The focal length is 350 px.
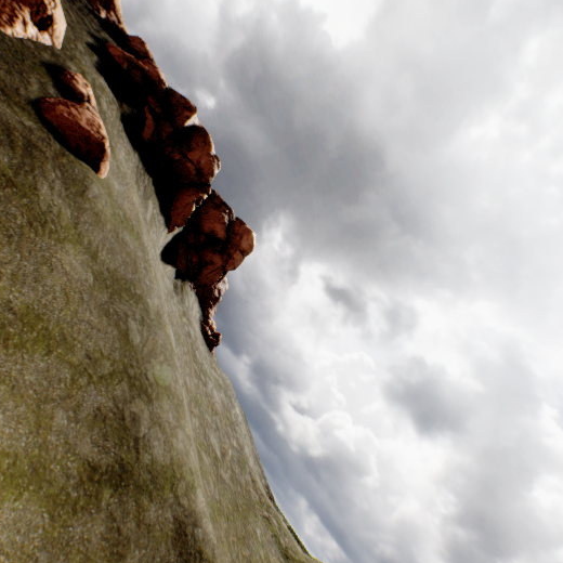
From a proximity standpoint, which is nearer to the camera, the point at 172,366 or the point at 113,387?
the point at 113,387

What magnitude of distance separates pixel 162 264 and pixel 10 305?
16.5 metres

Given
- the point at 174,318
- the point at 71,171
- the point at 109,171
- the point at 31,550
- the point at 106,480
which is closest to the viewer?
the point at 31,550

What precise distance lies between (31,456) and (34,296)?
3.90 metres

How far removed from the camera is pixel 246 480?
2690cm

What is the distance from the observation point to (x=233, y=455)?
26404 millimetres

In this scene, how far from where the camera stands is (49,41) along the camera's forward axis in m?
14.5

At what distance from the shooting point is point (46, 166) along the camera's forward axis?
11.0 m

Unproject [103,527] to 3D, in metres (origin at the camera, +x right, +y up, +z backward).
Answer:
(-4.69, -6.43, -9.42)

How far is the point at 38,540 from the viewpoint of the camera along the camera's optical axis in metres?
7.67

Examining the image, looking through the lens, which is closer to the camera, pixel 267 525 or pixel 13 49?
pixel 13 49

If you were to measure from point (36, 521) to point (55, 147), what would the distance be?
416 inches

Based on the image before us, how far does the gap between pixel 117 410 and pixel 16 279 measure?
5119mm

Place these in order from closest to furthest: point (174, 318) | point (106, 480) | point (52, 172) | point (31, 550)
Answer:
point (31, 550) < point (106, 480) < point (52, 172) < point (174, 318)

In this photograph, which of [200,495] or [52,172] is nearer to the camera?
[52,172]

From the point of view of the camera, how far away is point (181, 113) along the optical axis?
23394 mm

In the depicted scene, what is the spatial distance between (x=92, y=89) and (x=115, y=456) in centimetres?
1563

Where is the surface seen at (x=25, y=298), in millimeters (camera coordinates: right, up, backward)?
(-6602, -413, -9156)

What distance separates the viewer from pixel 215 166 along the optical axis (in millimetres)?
25265

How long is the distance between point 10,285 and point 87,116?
820 centimetres

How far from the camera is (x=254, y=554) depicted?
73.9 feet

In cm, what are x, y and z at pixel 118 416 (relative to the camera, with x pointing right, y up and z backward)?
(-528, -432, -1148)

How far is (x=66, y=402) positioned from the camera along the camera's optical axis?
384 inches
